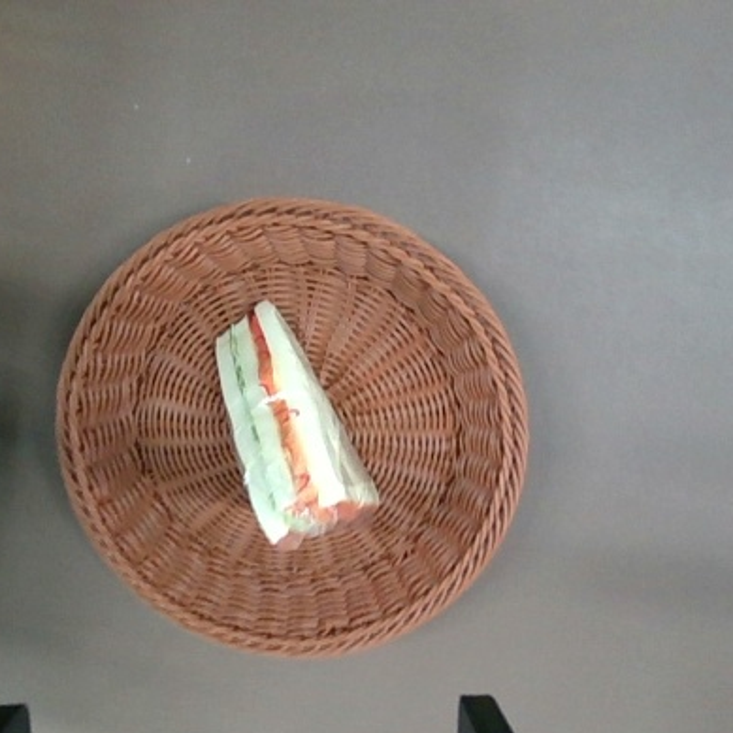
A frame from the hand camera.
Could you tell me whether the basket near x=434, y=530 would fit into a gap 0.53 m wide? Yes
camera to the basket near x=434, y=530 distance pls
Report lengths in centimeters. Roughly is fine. About 50 cm from the camera.
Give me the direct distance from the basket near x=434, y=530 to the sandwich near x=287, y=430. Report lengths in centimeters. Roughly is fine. Around 15 cm.
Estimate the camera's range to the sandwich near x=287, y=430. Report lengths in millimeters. Looks like 402 mm.
